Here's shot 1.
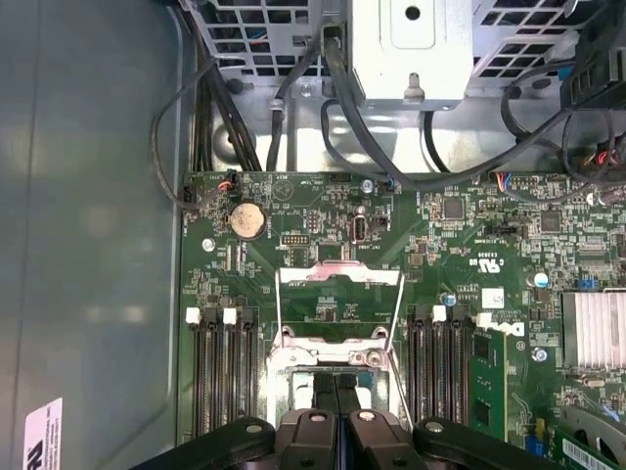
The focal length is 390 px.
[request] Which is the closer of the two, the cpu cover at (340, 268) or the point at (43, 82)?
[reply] The point at (43, 82)
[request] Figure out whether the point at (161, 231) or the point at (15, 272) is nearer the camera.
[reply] The point at (15, 272)
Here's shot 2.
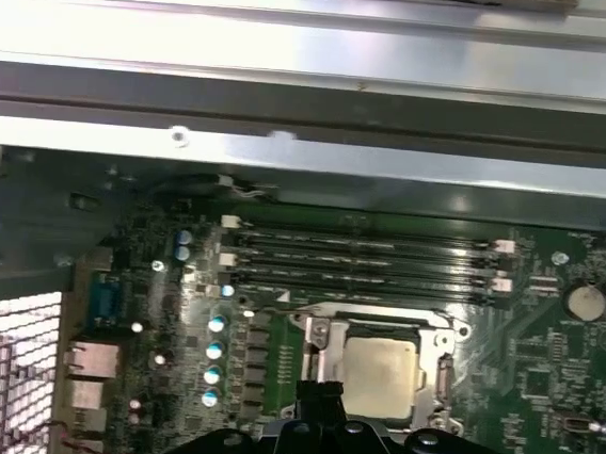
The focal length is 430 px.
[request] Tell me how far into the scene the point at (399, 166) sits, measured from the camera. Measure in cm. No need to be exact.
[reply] About 9 centimeters
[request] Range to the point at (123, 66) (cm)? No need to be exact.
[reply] About 27 centimeters
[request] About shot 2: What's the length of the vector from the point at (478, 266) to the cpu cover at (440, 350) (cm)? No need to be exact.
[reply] About 5 centimeters
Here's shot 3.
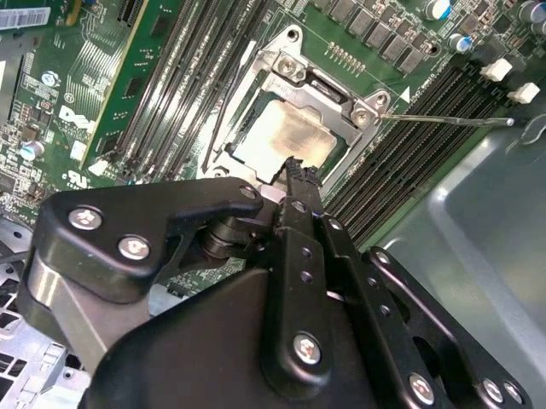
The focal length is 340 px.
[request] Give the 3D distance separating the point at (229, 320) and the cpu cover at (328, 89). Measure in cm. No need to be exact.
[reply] About 13 centimeters
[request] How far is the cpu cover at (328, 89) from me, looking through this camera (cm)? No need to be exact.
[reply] About 17 centimeters
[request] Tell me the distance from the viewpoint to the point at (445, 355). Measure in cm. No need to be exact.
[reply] About 9 centimeters
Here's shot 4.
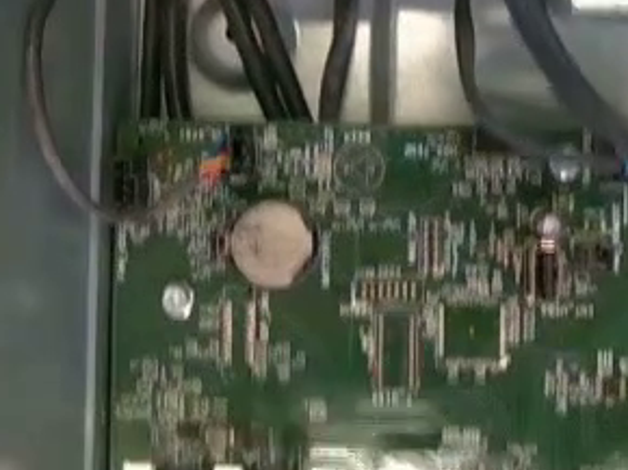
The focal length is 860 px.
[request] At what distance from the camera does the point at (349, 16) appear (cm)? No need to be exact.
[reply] About 23 centimeters
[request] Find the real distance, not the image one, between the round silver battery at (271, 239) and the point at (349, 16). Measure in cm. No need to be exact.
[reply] About 6 centimeters
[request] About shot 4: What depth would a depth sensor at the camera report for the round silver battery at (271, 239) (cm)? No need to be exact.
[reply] About 21 centimeters
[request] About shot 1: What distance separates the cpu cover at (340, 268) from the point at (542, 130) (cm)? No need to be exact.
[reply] About 14 centimeters
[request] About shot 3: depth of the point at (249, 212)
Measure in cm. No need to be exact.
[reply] About 11 centimeters
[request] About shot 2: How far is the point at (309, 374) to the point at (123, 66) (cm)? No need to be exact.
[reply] About 22 centimeters
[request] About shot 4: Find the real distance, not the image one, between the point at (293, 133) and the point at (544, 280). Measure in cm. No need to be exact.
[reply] About 7 centimeters
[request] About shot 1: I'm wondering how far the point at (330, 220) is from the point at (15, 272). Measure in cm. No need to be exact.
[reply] About 16 centimeters
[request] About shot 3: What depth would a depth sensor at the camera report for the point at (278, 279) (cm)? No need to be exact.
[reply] About 8 centimeters
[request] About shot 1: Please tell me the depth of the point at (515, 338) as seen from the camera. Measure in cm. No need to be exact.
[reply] About 23 centimeters
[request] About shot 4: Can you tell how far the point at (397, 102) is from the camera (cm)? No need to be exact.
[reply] About 22 centimeters
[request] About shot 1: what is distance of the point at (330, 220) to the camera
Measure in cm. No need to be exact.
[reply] About 23 centimeters
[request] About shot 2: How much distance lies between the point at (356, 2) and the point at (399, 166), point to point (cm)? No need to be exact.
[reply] About 22 centimeters
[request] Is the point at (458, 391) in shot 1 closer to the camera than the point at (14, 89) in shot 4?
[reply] No
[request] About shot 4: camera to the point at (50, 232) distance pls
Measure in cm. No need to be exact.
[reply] About 19 centimeters
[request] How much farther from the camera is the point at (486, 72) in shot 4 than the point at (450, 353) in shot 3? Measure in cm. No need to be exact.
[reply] 13 centimeters
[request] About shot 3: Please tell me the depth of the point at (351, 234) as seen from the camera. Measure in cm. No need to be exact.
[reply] About 22 centimeters
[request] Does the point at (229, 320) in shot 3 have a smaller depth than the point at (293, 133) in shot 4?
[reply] Yes
